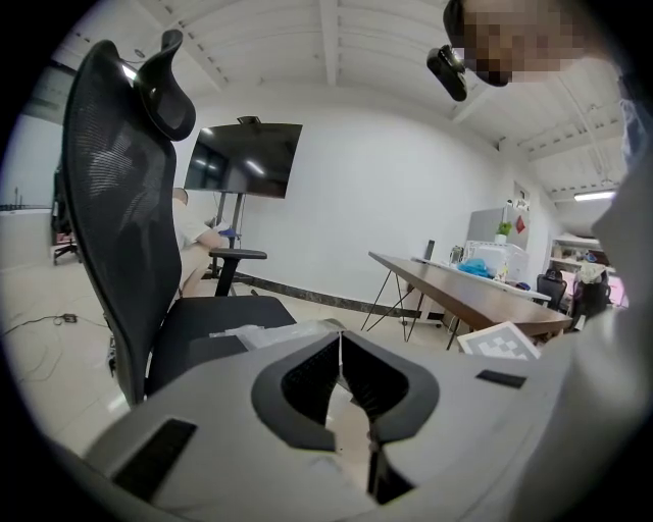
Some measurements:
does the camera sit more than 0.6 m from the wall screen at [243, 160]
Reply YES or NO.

YES.

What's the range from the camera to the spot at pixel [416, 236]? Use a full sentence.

The camera's distance to the spot at pixel [416, 236] comes out to 1.53 m.

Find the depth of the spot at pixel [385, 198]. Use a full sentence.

Looking through the camera, the spot at pixel [385, 198] is about 1.49 m away.

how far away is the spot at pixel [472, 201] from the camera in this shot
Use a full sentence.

The spot at pixel [472, 201] lies at roughly 1.45 m from the camera.

